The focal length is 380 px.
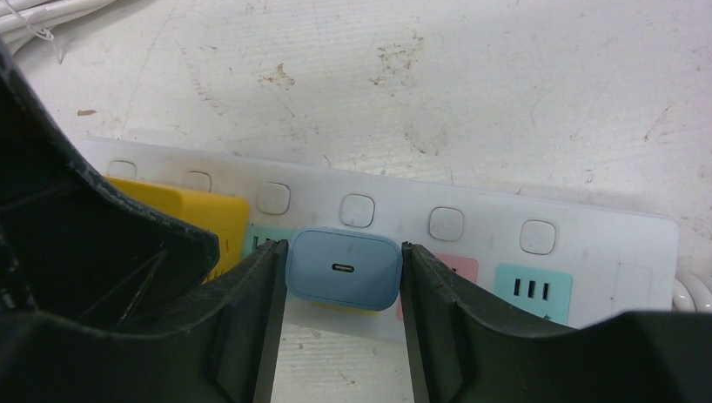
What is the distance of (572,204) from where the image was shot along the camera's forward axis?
0.17 metres

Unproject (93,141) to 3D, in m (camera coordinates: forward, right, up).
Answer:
(0.198, -0.140, 0.032)

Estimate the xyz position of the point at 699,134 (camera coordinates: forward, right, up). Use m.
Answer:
(0.196, 0.178, 0.035)

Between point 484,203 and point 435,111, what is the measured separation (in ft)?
0.21

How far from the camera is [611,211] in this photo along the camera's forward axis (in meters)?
0.17

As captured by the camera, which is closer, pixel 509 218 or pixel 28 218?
pixel 28 218

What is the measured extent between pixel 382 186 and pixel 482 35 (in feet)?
0.35

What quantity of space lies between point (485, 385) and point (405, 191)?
0.13 metres

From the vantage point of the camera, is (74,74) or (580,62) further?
(74,74)

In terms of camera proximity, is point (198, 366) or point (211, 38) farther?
point (211, 38)

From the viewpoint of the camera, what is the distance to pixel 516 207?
0.17 meters

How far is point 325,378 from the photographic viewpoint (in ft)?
0.69

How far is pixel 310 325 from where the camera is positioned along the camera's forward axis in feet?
0.67

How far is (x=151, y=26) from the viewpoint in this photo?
0.23 m

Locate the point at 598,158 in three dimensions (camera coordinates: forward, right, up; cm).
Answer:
(20.0, 12.8, 2.3)

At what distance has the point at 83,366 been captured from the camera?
0.04 metres

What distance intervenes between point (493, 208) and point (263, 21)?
0.17 meters

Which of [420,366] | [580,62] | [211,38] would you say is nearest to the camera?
[420,366]

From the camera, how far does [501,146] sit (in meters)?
0.20

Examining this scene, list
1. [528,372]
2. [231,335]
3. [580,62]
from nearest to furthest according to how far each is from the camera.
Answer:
1. [528,372]
2. [231,335]
3. [580,62]

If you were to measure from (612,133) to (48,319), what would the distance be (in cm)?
23.8

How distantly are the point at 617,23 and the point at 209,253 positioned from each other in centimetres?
23.4

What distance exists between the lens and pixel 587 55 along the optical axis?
0.20 meters
